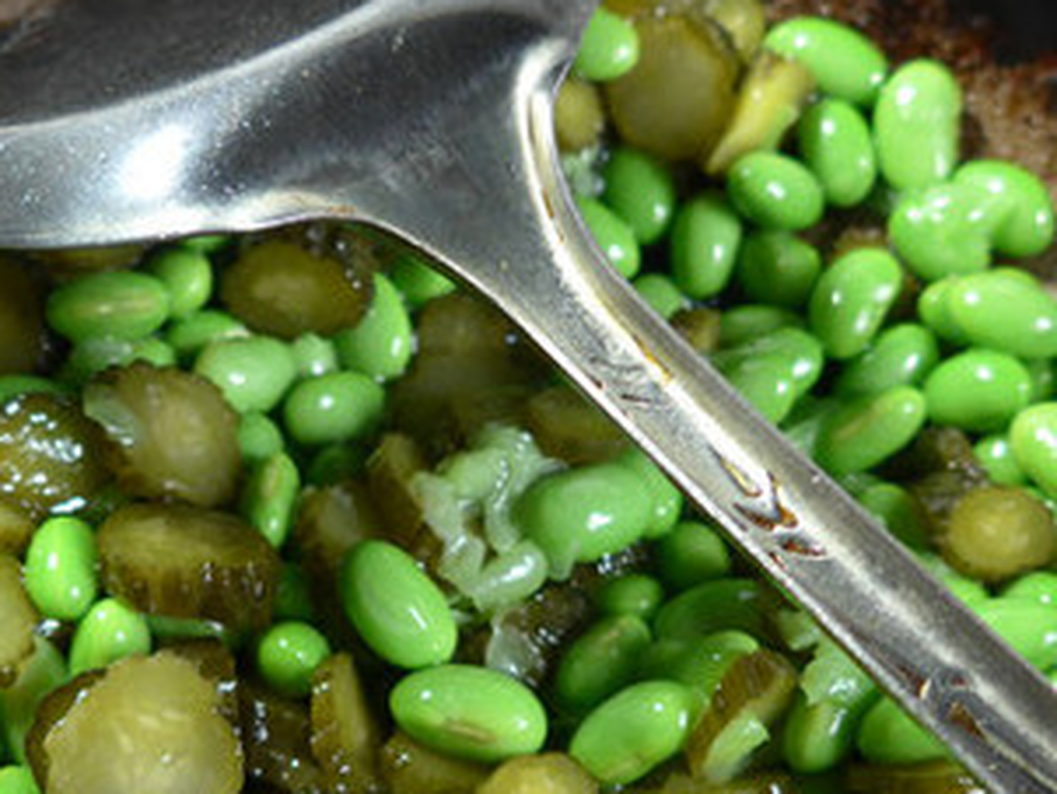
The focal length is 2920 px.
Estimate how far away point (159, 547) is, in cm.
31.2
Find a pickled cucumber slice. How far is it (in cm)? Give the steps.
Pixel: (138, 750)
Opposite edges: (33, 729), (243, 771)
Size in the image = sqrt((243 - 33)^2 + (771 - 729)^2) = 214 px
Actual size ≈ 2.2 cm
Distance = focal length * actual size / size in the image = 2920 * 2.2 / 214 = 30.0 cm
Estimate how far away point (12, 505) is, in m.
0.323
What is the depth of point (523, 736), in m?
0.308
